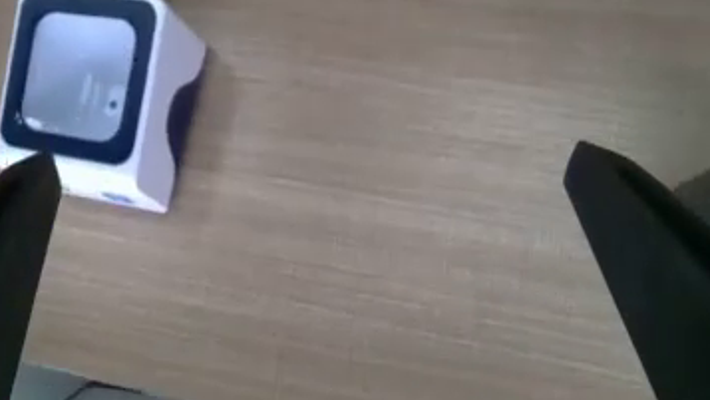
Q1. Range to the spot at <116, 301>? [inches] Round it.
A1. Around 15 in.

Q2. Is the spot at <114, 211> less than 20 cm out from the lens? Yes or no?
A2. no

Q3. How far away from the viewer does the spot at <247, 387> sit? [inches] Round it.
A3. 14 in from the camera.

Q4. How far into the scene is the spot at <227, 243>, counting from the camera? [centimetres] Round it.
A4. 37 cm from the camera.

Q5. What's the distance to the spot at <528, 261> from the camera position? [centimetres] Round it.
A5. The spot at <528, 261> sits about 36 cm away.

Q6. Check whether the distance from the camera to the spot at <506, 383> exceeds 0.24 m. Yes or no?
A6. yes

